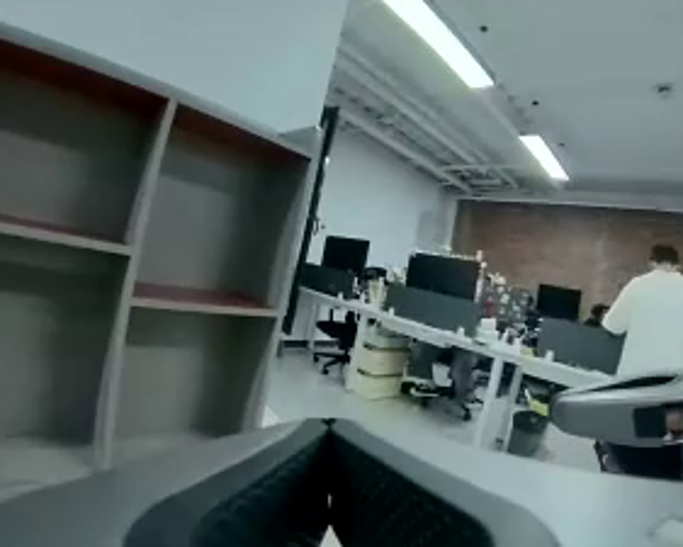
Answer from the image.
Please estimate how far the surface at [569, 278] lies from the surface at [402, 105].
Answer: 317.0 centimetres
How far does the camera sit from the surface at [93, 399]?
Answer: 51.0 centimetres
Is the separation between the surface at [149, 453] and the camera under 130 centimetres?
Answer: Yep
